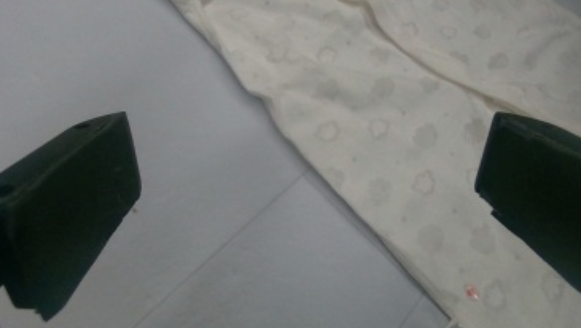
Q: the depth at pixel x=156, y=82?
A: 21.3 centimeters
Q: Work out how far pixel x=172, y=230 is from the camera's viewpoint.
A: 17.9 centimeters
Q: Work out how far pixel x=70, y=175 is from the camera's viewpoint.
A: 6.3 centimeters
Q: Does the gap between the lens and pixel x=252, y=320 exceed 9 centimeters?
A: yes
